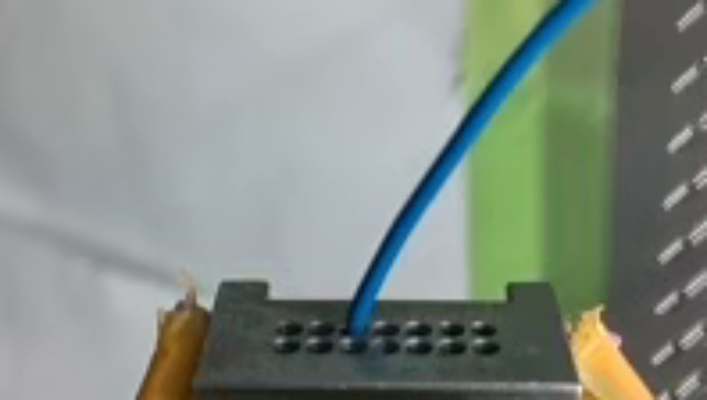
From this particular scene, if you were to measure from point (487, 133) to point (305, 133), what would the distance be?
75 mm

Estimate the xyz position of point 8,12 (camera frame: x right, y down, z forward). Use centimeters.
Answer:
(-14.8, -8.0, 46.4)

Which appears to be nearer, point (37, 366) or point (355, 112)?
point (355, 112)

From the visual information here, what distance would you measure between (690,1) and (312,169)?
6.15 inches

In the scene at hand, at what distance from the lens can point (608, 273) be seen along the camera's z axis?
0.367 meters

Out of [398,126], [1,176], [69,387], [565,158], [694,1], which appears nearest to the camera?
[694,1]

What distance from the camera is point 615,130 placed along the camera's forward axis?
0.347 metres

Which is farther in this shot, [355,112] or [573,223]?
[355,112]

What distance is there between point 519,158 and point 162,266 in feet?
0.609

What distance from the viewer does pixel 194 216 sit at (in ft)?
1.498

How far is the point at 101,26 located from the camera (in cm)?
44.1

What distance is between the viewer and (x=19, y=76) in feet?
1.565

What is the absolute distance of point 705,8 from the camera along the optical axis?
321mm

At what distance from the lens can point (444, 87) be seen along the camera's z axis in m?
0.371

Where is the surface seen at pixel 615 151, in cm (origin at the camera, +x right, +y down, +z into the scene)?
(8.6, -1.6, 35.0)

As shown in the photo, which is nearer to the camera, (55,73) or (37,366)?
(55,73)

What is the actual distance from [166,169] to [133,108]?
28 mm

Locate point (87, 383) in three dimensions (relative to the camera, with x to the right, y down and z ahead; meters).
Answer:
(-0.132, 0.091, 0.537)

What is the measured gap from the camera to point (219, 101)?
1.394 feet

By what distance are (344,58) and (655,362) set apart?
0.502ft

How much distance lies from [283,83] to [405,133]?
53mm

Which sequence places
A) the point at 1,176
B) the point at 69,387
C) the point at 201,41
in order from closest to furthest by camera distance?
1. the point at 201,41
2. the point at 1,176
3. the point at 69,387

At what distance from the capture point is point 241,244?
448mm
